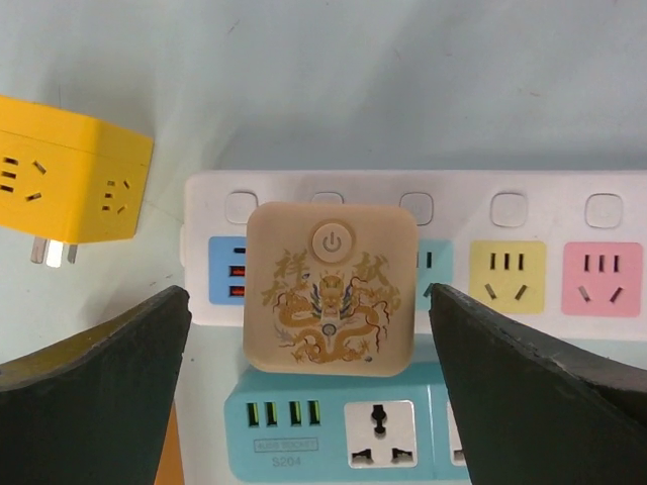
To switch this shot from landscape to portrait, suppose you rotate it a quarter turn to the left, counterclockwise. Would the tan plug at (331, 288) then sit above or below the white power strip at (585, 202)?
below

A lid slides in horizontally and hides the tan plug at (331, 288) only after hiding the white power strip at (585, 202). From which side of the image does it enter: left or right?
right

